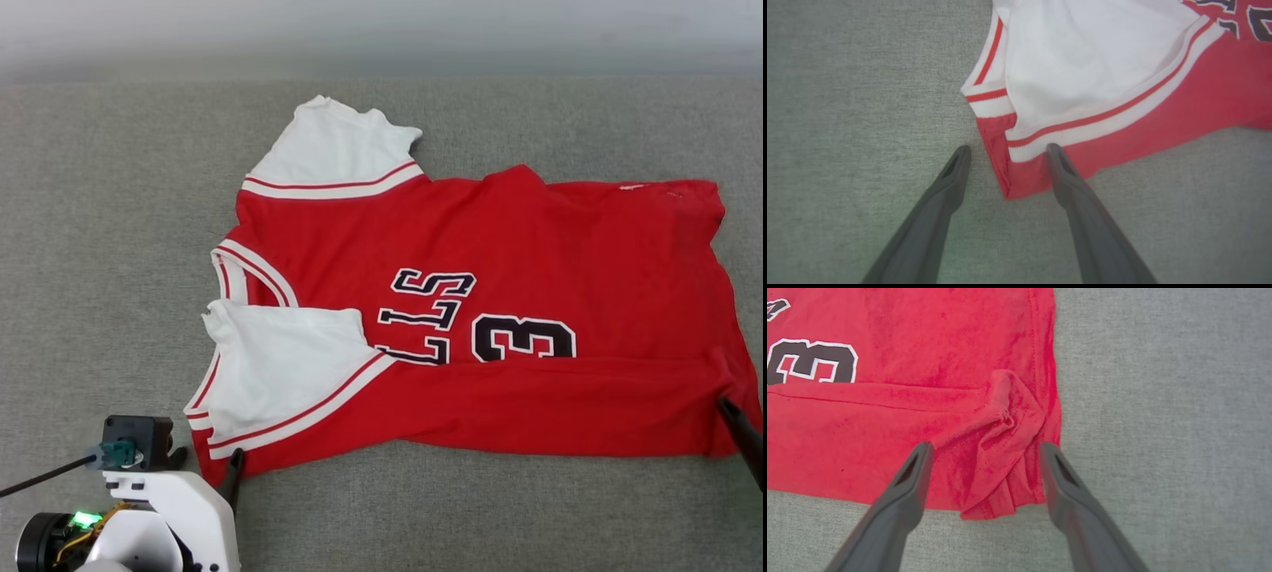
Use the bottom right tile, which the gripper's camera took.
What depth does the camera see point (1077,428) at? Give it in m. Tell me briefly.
From the lens, point (1077,428) is about 0.167 metres away.

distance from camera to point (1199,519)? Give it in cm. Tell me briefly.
The camera is separated from point (1199,519) by 15.7 centimetres.

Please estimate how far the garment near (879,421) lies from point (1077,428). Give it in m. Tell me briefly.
The 3D distance between the garment near (879,421) and point (1077,428) comes to 0.123 metres.

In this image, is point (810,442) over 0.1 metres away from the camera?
yes

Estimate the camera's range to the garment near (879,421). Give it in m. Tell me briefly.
From where the picture was taken, the garment near (879,421) is about 0.157 metres away.

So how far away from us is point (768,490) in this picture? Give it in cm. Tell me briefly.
In this image, the depth of point (768,490) is roughly 15.9 centimetres.

